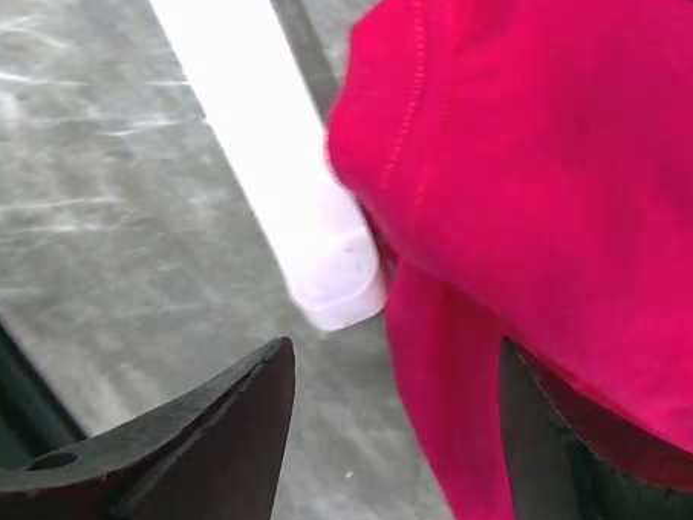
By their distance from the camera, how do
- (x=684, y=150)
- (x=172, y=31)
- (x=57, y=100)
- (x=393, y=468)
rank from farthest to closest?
(x=393, y=468)
(x=57, y=100)
(x=172, y=31)
(x=684, y=150)

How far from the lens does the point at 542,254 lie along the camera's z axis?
0.427ft

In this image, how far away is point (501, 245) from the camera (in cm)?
13.1

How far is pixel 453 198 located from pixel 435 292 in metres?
0.04

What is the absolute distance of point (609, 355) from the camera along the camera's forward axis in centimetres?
13.5

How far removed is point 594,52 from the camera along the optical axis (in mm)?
129

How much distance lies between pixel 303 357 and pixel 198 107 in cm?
9.1

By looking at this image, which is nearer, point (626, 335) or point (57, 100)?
point (626, 335)

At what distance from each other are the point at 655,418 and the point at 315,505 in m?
0.14

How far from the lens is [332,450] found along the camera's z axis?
22.9 centimetres

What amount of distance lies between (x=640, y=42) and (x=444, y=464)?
13.1 centimetres

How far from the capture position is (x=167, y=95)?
198mm

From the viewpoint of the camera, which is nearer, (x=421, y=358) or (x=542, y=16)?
(x=542, y=16)

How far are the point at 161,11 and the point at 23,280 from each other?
11.2 cm

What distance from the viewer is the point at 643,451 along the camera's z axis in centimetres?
7.4

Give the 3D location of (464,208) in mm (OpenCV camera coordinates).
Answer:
(26, -11, 132)

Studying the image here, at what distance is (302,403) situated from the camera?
224 millimetres

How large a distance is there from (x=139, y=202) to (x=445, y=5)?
0.398ft

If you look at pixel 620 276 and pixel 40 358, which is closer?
pixel 620 276

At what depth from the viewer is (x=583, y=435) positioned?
0.269 ft

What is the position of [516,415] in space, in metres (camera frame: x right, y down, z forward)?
(0.034, 0.031, 0.116)

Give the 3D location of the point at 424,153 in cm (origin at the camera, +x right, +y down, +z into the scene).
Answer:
(1.8, -2.4, 13.5)

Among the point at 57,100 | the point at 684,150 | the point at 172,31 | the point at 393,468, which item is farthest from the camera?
the point at 393,468
